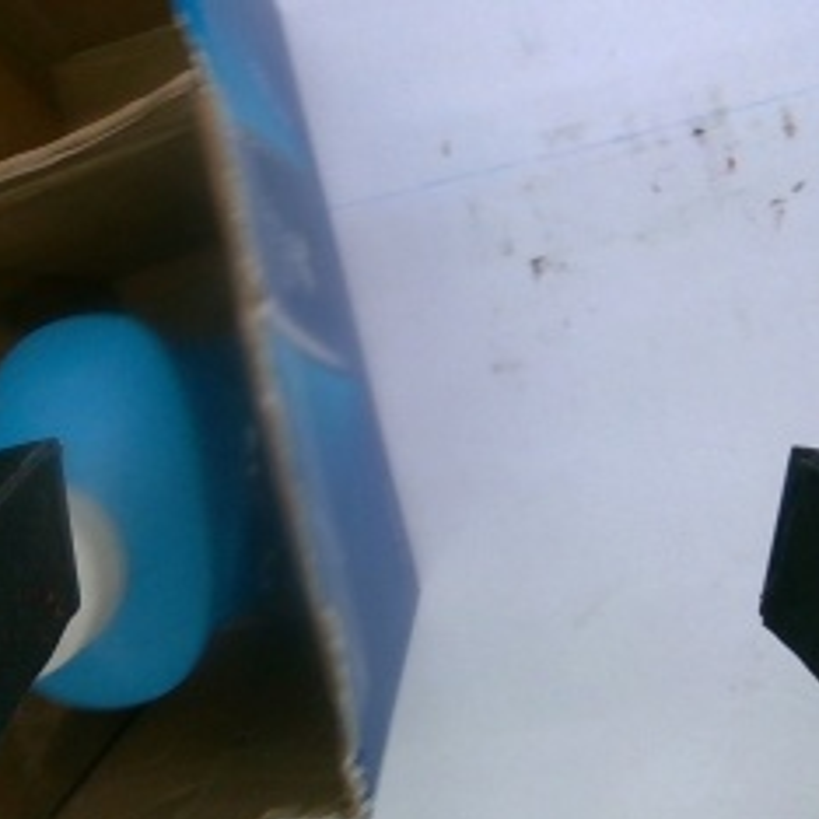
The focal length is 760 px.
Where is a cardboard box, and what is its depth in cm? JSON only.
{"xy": [26, 169], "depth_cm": 15.1}
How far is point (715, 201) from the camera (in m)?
0.29
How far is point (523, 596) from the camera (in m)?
0.31
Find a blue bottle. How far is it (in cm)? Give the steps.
Location: (134, 400)
Edges: (76, 320), (185, 674)
Size in pixels = √((185 − 76)² + (674 − 320)²) = 370 px
True size ≈ 8.2 cm
Depth = focal length × true size ÷ size in pixels = 760 × 8.2 ÷ 370 = 16.8 cm
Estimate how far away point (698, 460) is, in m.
0.30
